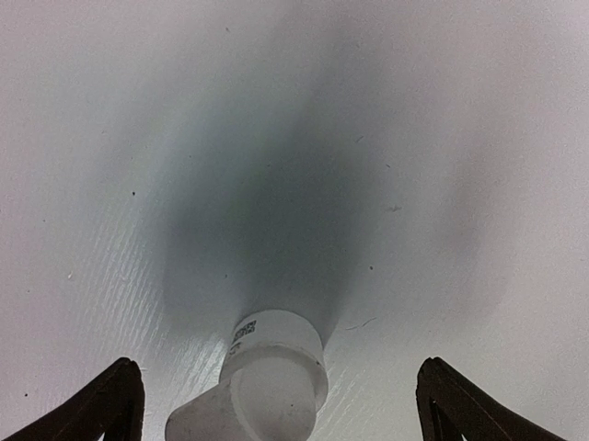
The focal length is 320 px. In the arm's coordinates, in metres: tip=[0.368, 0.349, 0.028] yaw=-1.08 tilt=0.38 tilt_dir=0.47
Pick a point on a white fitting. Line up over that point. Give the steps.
White fitting: at (272, 367)
Going straight down, the gripper lands at: (294, 379)
Error right in the picture ≈ -0.006 m
Error up in the picture ≈ 0.009 m
Picture right, in the arm's axes = (cos(yaw), sin(yaw)) = (cos(-1.08), sin(-1.08)) = (0.471, -0.882)
Picture up, in the arm's axes = (-sin(yaw), cos(yaw)) = (0.882, 0.471)
Move = error right × picture right + error up × picture up = -0.006 × (0.471, -0.882) + 0.009 × (0.882, 0.471) = (0.005, 0.010) m
New position = tip + move = (0.368, 0.349) + (0.005, 0.010) = (0.373, 0.359) m
Distance to move = √(0.005² + 0.010²) = 0.011 m
Lined up to begin with (within 0.02 m)? 0.011 < 0.02, so yes
